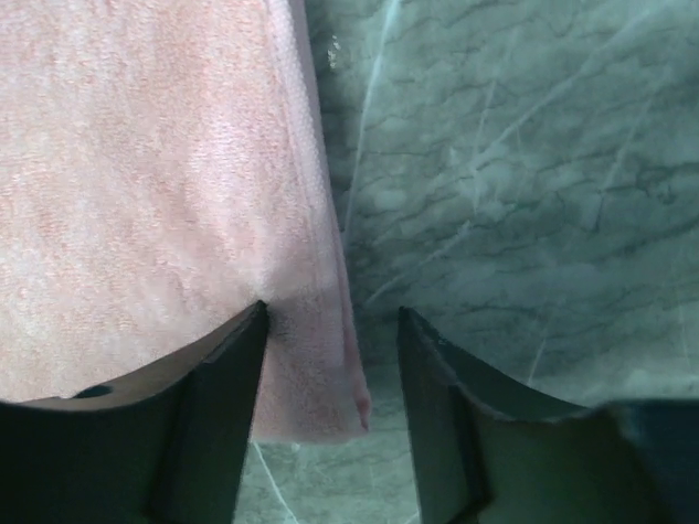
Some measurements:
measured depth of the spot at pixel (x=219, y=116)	12.8 centimetres.
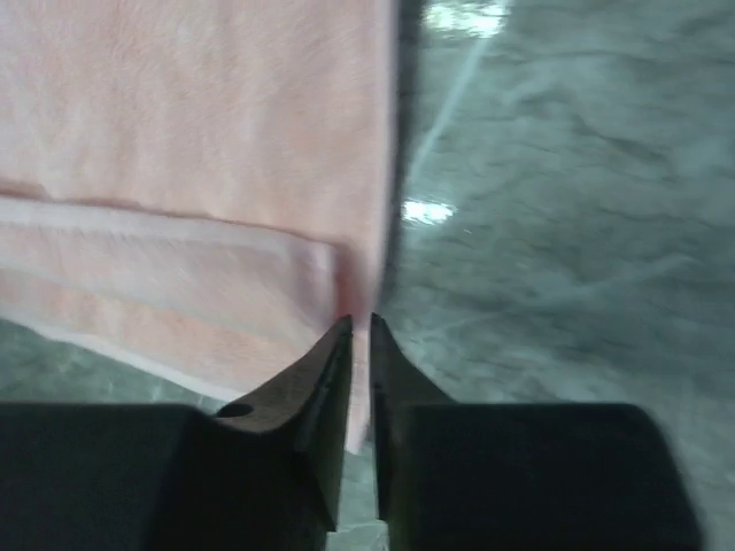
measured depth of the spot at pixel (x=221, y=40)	16.3 centimetres.
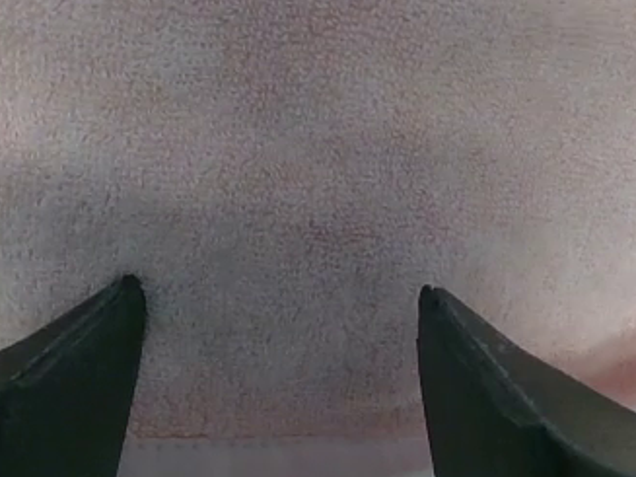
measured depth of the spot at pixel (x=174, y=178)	14.3 centimetres.
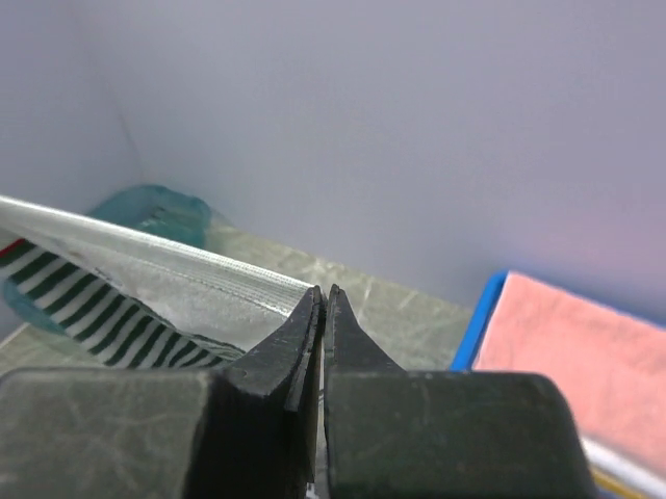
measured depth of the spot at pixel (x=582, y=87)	45.6 centimetres.
